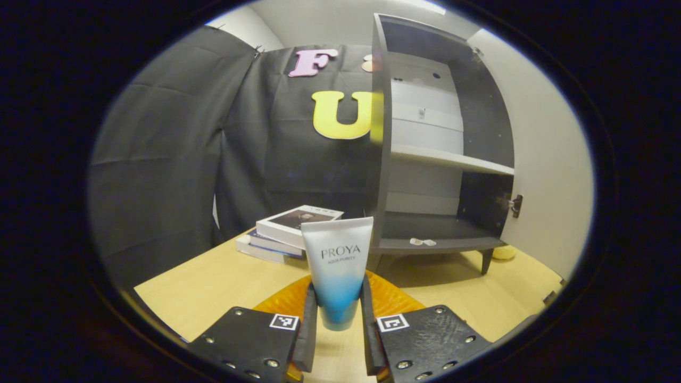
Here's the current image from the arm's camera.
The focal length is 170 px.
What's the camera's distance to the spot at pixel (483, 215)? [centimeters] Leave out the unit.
38.6
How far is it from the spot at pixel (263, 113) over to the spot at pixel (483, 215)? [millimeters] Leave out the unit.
1103
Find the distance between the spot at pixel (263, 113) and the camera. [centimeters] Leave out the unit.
75.8
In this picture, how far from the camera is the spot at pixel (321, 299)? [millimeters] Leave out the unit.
103
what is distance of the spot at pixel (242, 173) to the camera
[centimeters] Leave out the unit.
77.5
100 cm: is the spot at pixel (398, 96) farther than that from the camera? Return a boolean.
false
